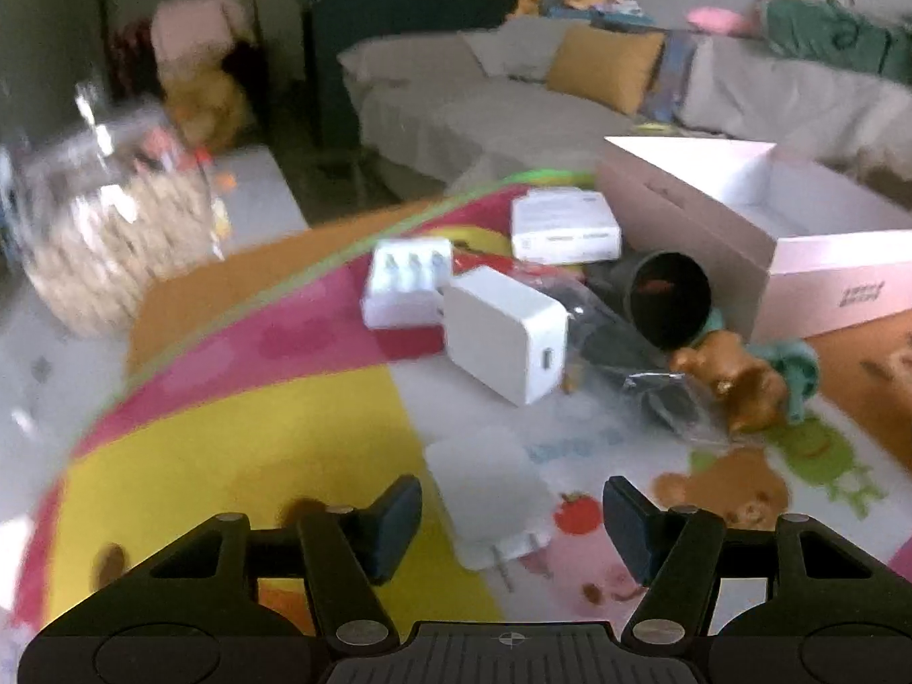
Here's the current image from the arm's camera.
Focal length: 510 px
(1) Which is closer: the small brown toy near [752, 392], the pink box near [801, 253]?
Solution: the small brown toy
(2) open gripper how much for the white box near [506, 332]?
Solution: 5.9 centimetres
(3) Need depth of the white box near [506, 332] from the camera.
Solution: 20.2 centimetres
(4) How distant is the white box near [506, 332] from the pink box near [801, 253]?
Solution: 15.7 centimetres
